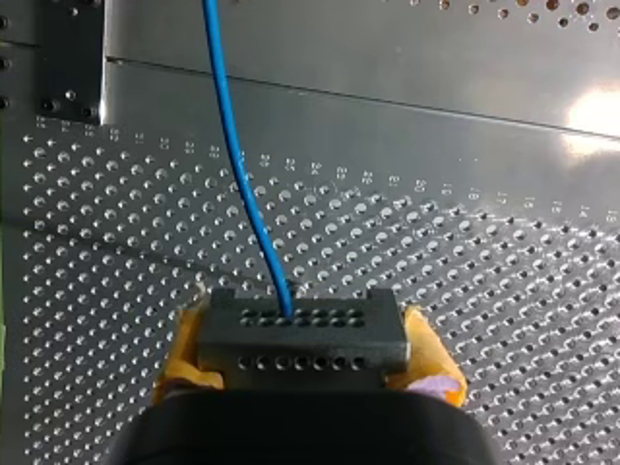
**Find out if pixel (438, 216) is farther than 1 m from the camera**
nope

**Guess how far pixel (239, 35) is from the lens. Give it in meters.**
0.425 m

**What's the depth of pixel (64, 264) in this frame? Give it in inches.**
19.3 in

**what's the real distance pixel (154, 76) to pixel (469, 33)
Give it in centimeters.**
23.0 cm

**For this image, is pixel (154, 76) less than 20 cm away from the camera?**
nope

